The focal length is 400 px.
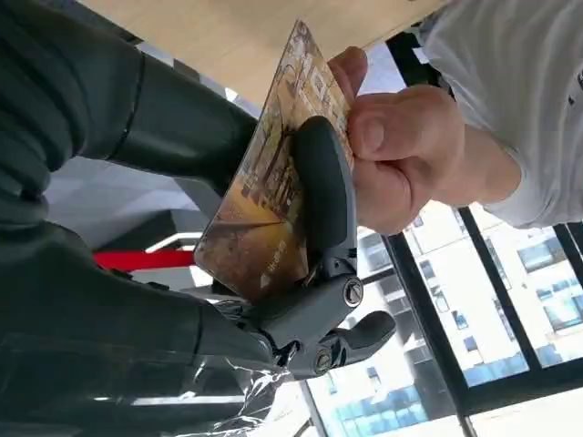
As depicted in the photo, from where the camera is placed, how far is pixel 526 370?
2649mm

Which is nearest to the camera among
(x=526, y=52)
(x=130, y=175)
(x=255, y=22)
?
(x=255, y=22)

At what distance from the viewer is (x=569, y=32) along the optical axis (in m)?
0.605

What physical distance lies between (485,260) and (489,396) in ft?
3.251

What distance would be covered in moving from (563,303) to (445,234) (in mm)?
945

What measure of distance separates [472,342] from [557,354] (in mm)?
561

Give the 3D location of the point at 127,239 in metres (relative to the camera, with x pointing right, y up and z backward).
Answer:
(-1.293, -0.170, -3.225)

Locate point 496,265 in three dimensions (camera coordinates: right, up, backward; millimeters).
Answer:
(1538, -353, -2835)

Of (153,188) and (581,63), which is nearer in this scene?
(581,63)

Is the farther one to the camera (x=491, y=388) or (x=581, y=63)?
(x=491, y=388)

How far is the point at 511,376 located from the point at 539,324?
427mm

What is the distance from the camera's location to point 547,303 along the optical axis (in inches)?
104.00

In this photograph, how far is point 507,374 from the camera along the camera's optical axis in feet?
8.927

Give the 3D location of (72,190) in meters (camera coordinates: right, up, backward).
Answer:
(-1.207, 0.153, -2.277)

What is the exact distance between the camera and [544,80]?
61.1 cm

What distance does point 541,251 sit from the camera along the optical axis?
2698 mm

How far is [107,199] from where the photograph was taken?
8.319 feet

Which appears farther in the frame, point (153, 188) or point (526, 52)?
point (153, 188)

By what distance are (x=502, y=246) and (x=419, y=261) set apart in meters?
0.639

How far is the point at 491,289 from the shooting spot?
2.845 metres

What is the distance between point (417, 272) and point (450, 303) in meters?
0.347

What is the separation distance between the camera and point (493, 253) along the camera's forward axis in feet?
9.382

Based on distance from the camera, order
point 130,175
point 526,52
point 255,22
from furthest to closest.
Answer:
point 130,175 > point 526,52 > point 255,22
